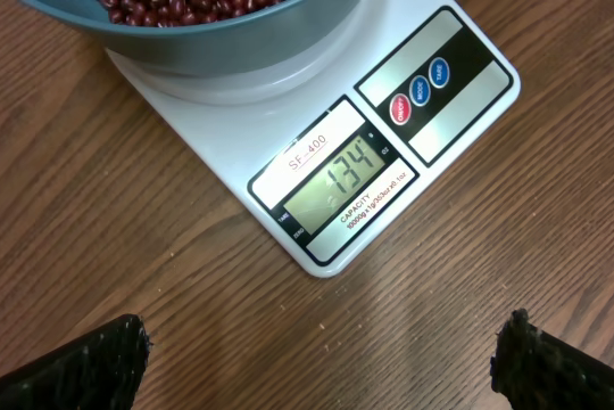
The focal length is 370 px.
Operator: The blue bowl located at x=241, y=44: lateral and vertical shift needed to align the TCP? Reply in plain English.
Robot: The offset is 2.7 cm left and 6.7 cm up.
Operator: How does the arm need to move the fingertips, in the gripper frame, to reach the scale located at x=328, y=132? Reply in plain English.
Robot: You'd move 0.1 cm right, 2.5 cm up and 10.8 cm forward.
Operator: How far ahead along the tool axis is the blue bowl from the TCP? Reply in plain English.
Robot: About 6.0 cm along the axis.
